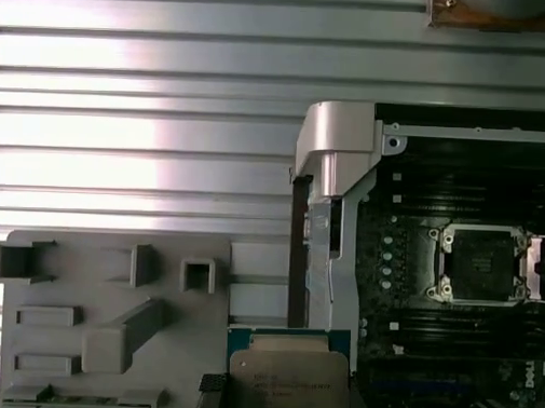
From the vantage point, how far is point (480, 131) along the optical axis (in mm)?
258

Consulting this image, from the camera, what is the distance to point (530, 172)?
0.404 metres

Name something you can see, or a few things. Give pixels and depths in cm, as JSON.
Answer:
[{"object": "cpu", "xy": [288, 397], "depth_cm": 14.8}, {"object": "fixture tray", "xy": [114, 338], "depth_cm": 26.7}]

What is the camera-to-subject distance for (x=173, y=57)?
432 mm

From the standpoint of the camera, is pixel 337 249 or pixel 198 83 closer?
pixel 337 249

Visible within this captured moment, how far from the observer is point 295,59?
0.435m

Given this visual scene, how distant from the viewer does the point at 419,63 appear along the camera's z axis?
43.9 centimetres

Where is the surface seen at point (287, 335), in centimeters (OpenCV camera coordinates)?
(0.6, 4.9, 15.8)

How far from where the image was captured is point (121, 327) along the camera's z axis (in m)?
0.270

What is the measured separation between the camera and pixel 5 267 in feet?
1.232

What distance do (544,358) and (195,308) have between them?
33.2 centimetres

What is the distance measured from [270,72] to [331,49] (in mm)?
66

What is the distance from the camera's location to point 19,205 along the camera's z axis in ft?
1.367

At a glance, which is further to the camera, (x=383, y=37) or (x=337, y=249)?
(x=383, y=37)

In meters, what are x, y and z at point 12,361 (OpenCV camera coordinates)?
(-0.244, 0.147, 0.386)

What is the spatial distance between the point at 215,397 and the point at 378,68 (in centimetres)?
38.4

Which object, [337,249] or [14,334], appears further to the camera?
[14,334]

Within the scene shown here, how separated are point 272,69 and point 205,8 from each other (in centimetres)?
9.2
